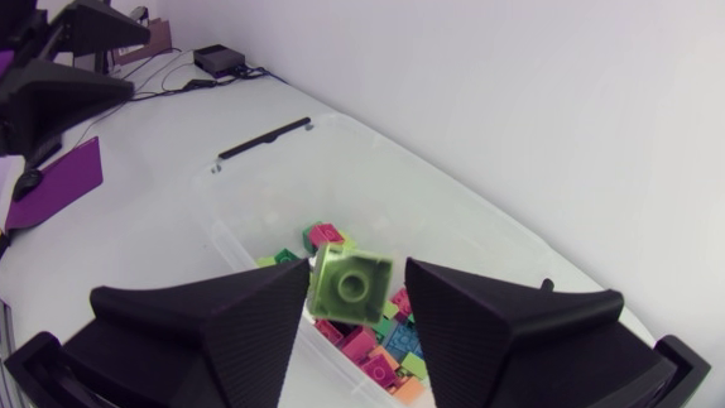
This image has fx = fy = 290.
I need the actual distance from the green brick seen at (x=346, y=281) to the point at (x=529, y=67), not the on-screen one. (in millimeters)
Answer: about 425mm
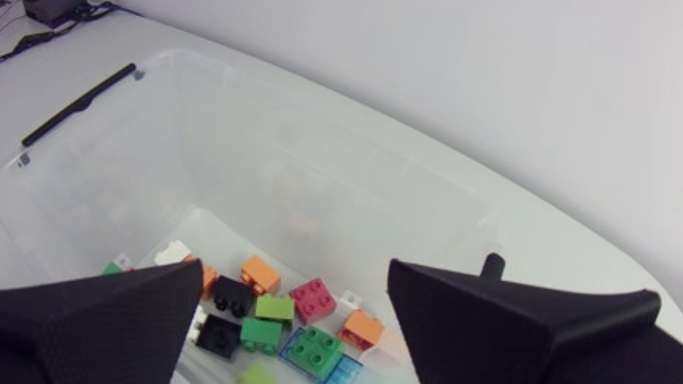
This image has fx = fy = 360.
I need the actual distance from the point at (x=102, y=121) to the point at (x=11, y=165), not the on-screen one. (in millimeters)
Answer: about 77mm
